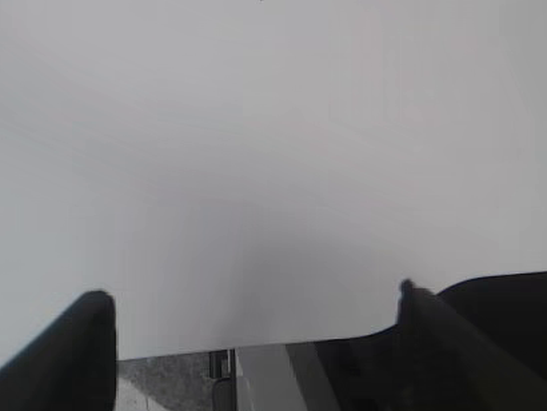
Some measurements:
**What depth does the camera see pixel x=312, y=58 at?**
About 308 mm from the camera.

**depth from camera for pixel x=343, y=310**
Somewhere near 328 mm.

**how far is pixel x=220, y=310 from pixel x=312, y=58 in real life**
That's roughly 129 mm.

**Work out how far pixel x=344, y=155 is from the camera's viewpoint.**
Depth: 317 mm.

